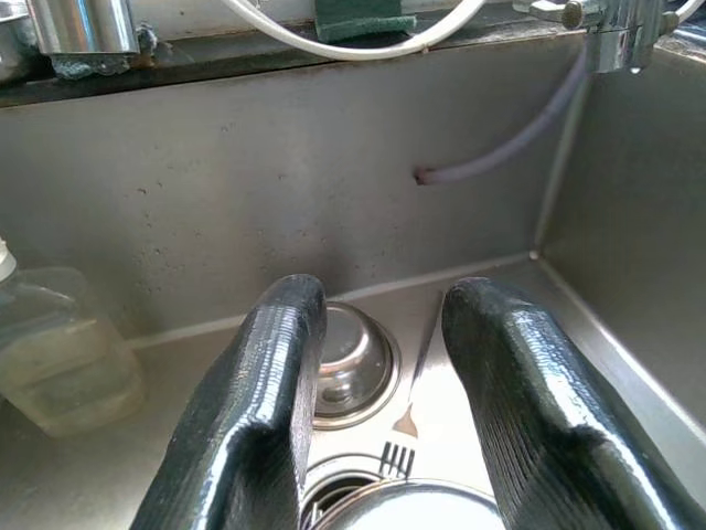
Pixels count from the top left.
i need the depth for pixel (x=377, y=109)
Give it in millimeters. Just the number.
Answer:
329
Tell me if the fork at (x=402, y=425) is nearer to the camera than 200 millimeters. Yes or no?
Answer:
no
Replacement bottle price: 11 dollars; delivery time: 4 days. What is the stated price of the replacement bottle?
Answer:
The stated price of the replacement bottle is 11 dollars.
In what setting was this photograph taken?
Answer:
Inside a metal sink.
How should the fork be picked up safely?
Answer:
By the handle, avoiding the tines.
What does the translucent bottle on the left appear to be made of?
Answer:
The bottle appears to be made of plastic.
In this picture, how far from the camera is the spot at (x=348, y=364)? Give it in millimeters. Just the number.
Answer:
349
What is the depth value of pixel (x=660, y=330)? Give it in millimeters. Just the number.
Answer:
339
